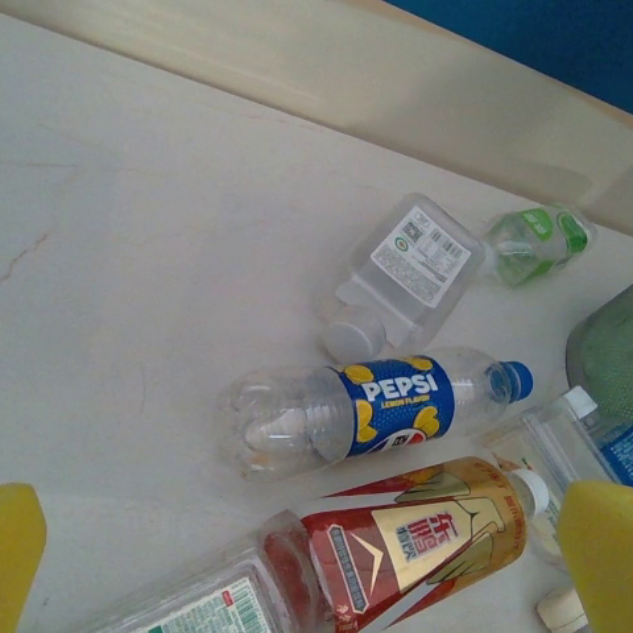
Within 40 millimeters, is the end effector aimed at the blue-labelled bottle at <293, 421>? (yes/no)
No.
The blue-labelled bottle at <293, 421> — depth (millimetres)? A rough figure will do.
About 280 millimeters.
